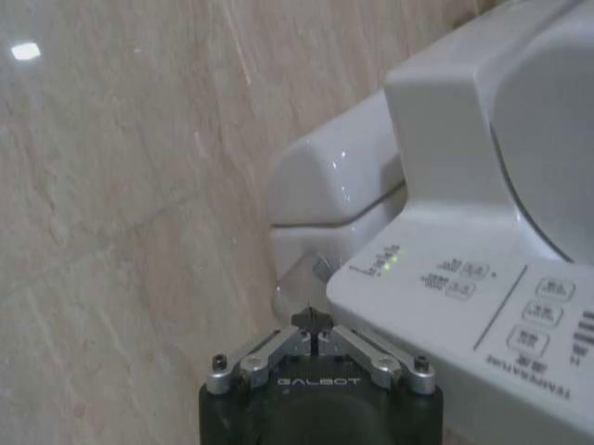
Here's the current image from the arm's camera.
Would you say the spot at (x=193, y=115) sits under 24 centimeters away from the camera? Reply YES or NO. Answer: NO
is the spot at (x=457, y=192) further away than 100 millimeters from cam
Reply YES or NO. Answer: YES
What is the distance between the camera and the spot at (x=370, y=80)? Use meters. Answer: Estimated at 0.491 meters.
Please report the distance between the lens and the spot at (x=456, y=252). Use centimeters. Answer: Around 16.1 centimeters.
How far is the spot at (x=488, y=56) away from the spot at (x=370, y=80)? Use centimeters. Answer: Around 35.5 centimeters.
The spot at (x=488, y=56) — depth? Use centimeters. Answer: I'd say 15.7 centimeters.
